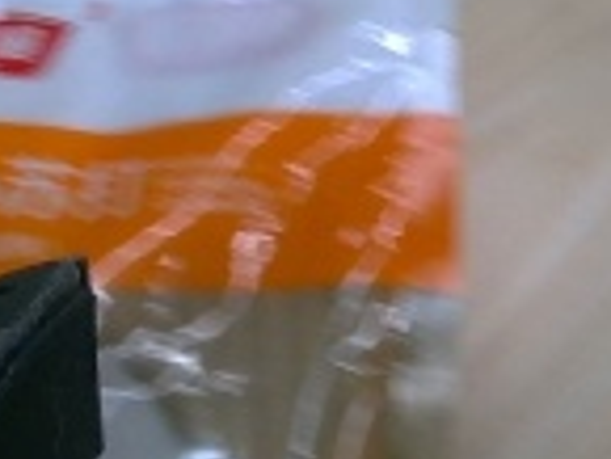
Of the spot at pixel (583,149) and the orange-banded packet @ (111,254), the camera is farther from the spot at pixel (583,149).
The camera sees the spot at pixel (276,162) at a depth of 17.7 centimeters.
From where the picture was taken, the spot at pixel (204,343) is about 16.2 centimeters away.
